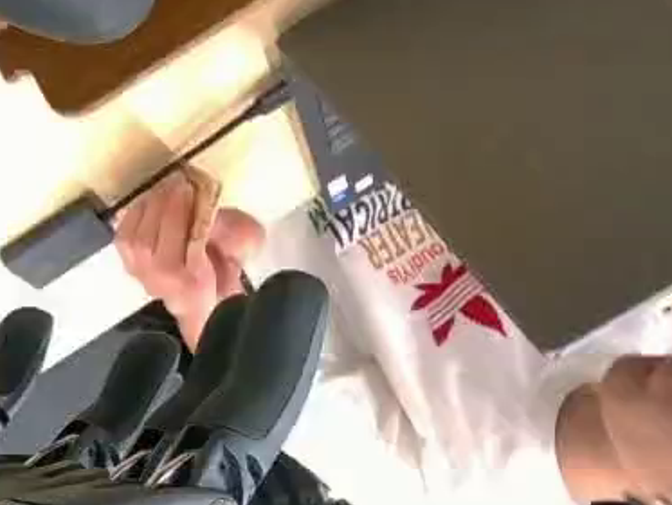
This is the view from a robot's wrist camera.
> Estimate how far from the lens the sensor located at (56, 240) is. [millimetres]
483 millimetres
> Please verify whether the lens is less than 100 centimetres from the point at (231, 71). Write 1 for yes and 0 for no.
1
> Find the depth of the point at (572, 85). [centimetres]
38.7 centimetres
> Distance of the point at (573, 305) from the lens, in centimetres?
32.5 centimetres
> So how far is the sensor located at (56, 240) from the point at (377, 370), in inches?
20.8 inches
